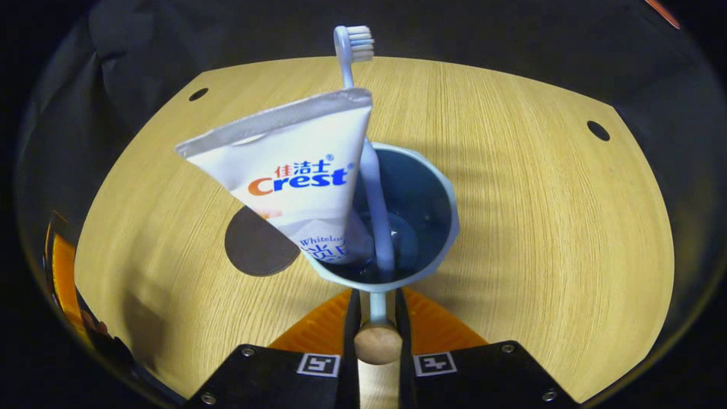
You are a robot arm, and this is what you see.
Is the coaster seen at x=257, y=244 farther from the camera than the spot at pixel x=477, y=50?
no

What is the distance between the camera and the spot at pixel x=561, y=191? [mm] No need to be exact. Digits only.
219

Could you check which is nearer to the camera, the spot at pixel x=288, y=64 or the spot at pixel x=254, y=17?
spot at pixel x=254, y=17

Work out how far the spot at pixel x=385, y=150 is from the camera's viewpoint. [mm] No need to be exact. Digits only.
130

